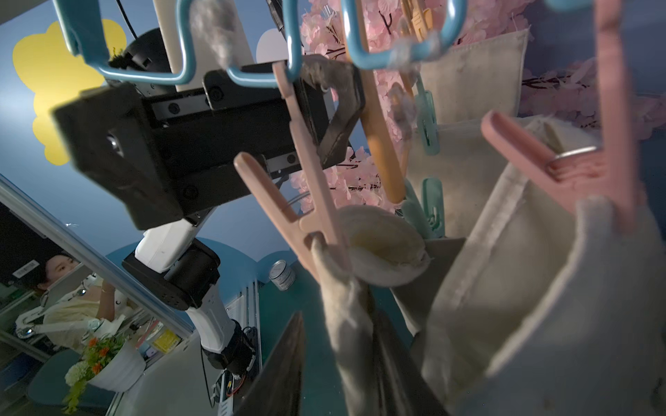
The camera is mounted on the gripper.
1. The surface at (x=66, y=173) closer than the surface at (x=92, y=377)?
Yes.
2. I'm trying to tell which is farther from the camera, the surface at (x=213, y=328) or the surface at (x=161, y=389).
surface at (x=161, y=389)
3. Compare the depth of the surface at (x=184, y=318) and the surface at (x=389, y=341); which is closer to the camera?
surface at (x=389, y=341)
4. How far is the surface at (x=248, y=381) from me, looking through this camera? [centimeters]
61
5. Not the pixel distance, the real one: how far is the surface at (x=248, y=381) from the surface at (x=389, y=341)? [centimeters]
71
